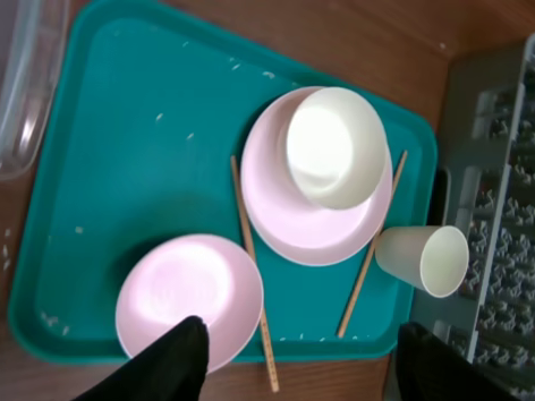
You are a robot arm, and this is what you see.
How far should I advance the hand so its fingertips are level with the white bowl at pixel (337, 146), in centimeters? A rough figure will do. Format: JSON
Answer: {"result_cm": 32}
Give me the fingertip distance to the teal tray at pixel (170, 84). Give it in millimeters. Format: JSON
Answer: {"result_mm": 295}
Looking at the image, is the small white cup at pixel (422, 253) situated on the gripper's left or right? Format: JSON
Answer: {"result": "right"}
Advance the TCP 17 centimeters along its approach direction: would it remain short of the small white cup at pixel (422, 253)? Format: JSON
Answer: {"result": true}
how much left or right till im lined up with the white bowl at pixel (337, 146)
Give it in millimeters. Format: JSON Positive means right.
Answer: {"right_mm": 37}
